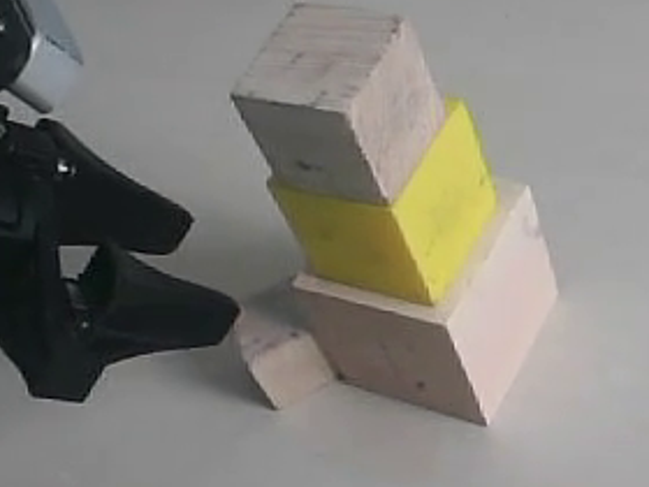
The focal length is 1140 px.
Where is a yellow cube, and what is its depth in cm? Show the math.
Position in the image: (406, 249)
Edge pixels: (309, 261), (492, 180)
Size in the image = √((492 − 309)² + (261 − 180)²) = 200 px
Real size ≈ 8.3 cm
Distance = focal length × real size / size in the image = 1140 × 8.3 / 200 = 47.3 cm
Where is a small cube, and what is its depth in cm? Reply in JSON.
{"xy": [339, 105], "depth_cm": 38.5}
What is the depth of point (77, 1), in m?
0.833
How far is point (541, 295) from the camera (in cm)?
54.0
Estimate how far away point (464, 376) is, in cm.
49.5
